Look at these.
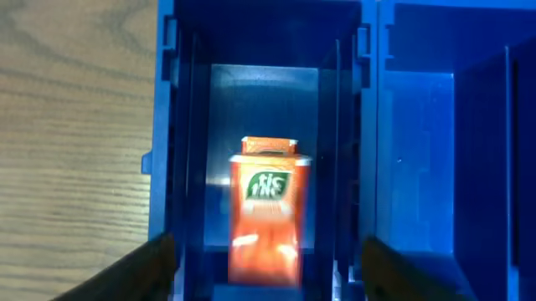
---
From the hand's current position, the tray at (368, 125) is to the right.
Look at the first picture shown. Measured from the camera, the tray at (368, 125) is 12 centimetres away.
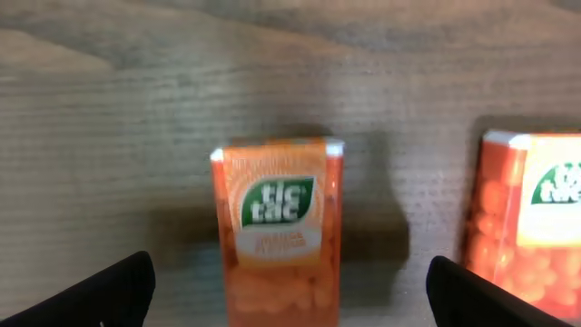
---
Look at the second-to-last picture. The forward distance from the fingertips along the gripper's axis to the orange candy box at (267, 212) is 5 centimetres.
